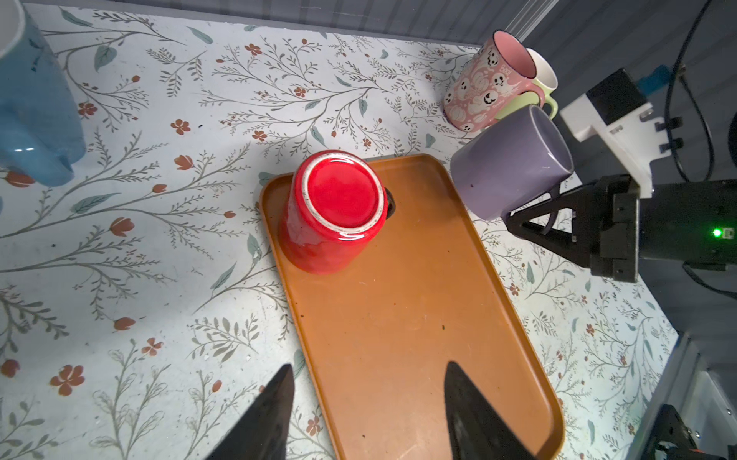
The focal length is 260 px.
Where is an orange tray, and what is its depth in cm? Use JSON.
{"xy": [415, 309], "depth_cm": 29.6}
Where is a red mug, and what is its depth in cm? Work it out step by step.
Position in the image: (339, 206)
Opposite edges: (292, 180), (366, 245)
Size in the image = sqrt((366 - 292)^2 + (245 - 180)^2) = 98 px
Real size: about 7.4 cm
Depth = focal length * real size / size in the image = 260 * 7.4 / 98 = 19.6 cm
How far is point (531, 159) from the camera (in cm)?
23.0
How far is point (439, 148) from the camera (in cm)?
42.1
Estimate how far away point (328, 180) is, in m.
0.209
